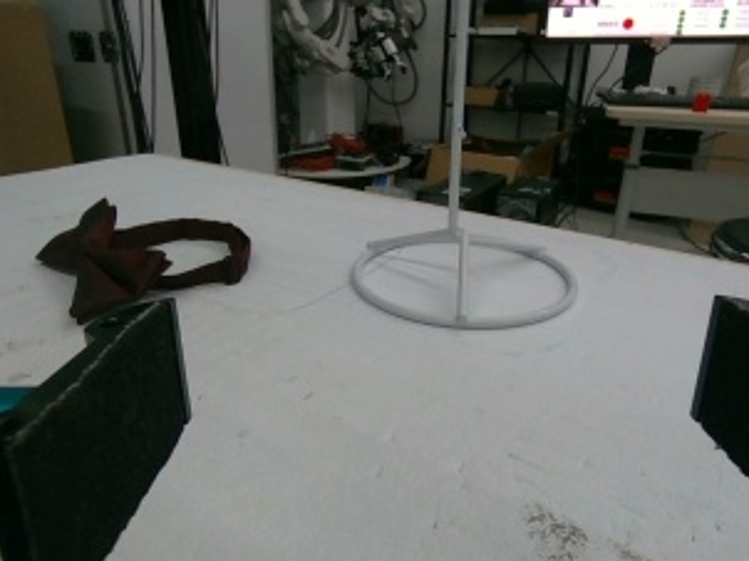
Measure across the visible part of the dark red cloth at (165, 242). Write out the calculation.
Real size ≈ 11.5 cm
Edges: (56, 270), (232, 225)
Apparent size = √((232 - 56)² + (270 - 225)²) = 182 px
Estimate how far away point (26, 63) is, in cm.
173.9
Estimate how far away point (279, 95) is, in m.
3.12
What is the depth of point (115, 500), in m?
0.07
